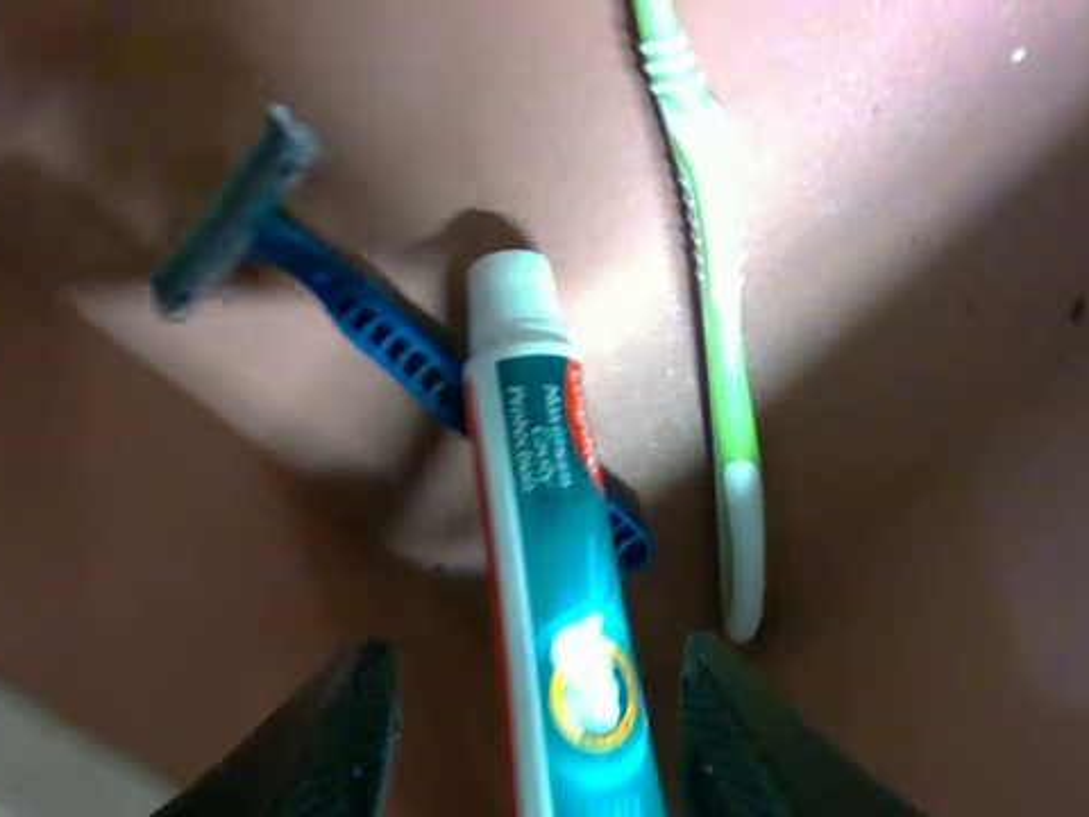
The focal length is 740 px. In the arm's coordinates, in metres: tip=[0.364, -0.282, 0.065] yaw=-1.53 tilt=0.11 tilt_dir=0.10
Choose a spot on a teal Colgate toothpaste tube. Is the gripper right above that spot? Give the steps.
Teal Colgate toothpaste tube: pixel (581, 750)
Where the gripper would land: (512, 589)
Error right in the image ≈ 0.010 m
Error up in the image ≈ -0.018 m
Image right, in the arm's axes = (cos(yaw), sin(yaw)) = (cos(-1.53), sin(-1.53)) = (0.041, -0.999)
Image up, in the arm's axes = (-sin(yaw), cos(yaw)) = (0.999, 0.041)
Move = error right × image right + error up × image up = 0.010 × (0.041, -0.999) + (-0.018) × (0.999, 0.041) = (-0.018, -0.011) m
Goal = tip + move = (0.364, -0.282) + (-0.018, -0.011) = (0.346, -0.293) m
Length of the move = √((-0.018)² + (-0.011)²) = 0.021 m
Lined up (within 0.02 m)? 0.021 ≥ 0.02, so no
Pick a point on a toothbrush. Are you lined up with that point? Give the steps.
Toothbrush: pixel (690, 114)
Where the gripper would land: (512, 589)
Error right in the image ≈ 0.031 m
Error up in the image ≈ 0.069 m
Image right, in the arm's axes = (cos(yaw), sin(yaw)) = (cos(-1.53), sin(-1.53)) = (0.041, -0.999)
Image up, in the arm's axes = (-sin(yaw), cos(yaw)) = (0.999, 0.041)
Move = error right × image right + error up × image up = 0.031 × (0.041, -0.999) + 0.069 × (0.999, 0.041) = (0.070, -0.028) m
Goal = tip + move = (0.364, -0.282) + (0.070, -0.028) = (0.434, -0.310) m
Length of the move = √(0.070² + (-0.028)²) = 0.075 m
Lined up (within 0.02 m)? 0.075 ≥ 0.02, so no
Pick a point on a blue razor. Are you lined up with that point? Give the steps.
Blue razor: pixel (243, 230)
Where the gripper would land: (512, 589)
Error right in the image ≈ -0.049 m
Error up in the image ≈ 0.048 m
Image right, in the arm's axes = (cos(yaw), sin(yaw)) = (cos(-1.53), sin(-1.53)) = (0.041, -0.999)
Image up, in the arm's axes = (-sin(yaw), cos(yaw)) = (0.999, 0.041)
Move = error right × image right + error up × image up = -0.049 × (0.041, -0.999) + 0.048 × (0.999, 0.041) = (0.046, 0.051) m
Goal = tip + move = (0.364, -0.282) + (0.046, 0.051) = (0.410, -0.231) m
Length of the move = √(0.046² + 0.051²) = 0.069 m
Lined up (within 0.02 m)? 0.069 ≥ 0.02, so no
